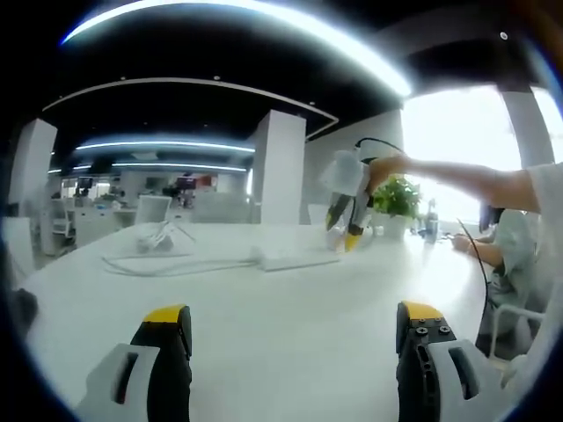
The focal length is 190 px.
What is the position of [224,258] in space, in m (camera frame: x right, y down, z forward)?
(-0.141, 0.080, 0.379)

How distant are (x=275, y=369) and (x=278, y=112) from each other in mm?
3219

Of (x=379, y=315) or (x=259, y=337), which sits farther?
(x=379, y=315)

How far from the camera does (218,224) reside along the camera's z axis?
1.00 m

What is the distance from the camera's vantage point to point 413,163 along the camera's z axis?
0.27 meters

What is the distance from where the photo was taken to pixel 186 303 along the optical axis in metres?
0.18

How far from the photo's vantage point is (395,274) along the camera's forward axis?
33.0cm

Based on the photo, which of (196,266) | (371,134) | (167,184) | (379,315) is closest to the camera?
(379,315)

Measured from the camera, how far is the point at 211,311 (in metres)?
0.18

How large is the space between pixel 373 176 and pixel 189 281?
364 mm

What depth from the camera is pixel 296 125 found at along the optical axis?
9.367ft

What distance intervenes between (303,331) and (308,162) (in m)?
4.10

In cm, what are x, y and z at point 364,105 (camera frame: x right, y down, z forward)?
(117.5, -184.2, 235.0)

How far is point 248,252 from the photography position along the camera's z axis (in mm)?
447

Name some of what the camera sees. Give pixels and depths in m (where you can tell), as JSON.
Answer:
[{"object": "potted plant", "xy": [398, 195], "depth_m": 0.852}, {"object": "small stand", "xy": [151, 239], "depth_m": 0.361}, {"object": "person", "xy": [510, 246]}, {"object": "strip", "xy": [295, 258], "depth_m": 0.362}]

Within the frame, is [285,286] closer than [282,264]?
Yes

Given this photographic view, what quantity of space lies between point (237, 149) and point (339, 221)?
15.202 feet

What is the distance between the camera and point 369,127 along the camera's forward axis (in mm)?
2458
